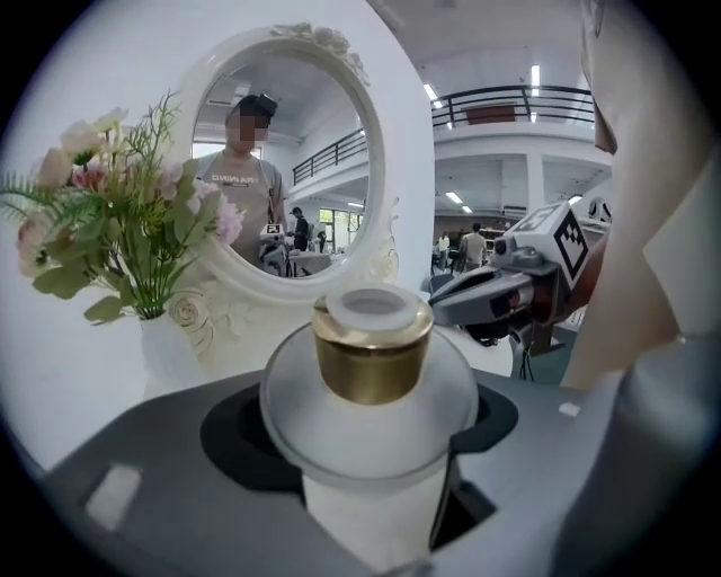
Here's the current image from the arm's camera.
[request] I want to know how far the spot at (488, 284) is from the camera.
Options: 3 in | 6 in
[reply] 6 in
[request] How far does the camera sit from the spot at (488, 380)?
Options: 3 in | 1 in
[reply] 3 in
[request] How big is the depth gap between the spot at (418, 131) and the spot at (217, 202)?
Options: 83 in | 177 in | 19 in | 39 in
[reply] 19 in
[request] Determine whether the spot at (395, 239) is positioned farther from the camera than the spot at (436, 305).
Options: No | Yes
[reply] Yes
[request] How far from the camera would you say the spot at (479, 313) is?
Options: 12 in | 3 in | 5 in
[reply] 5 in
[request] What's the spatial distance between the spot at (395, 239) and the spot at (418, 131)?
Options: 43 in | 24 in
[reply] 24 in
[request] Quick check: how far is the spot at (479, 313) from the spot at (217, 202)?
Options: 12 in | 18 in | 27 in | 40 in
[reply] 12 in
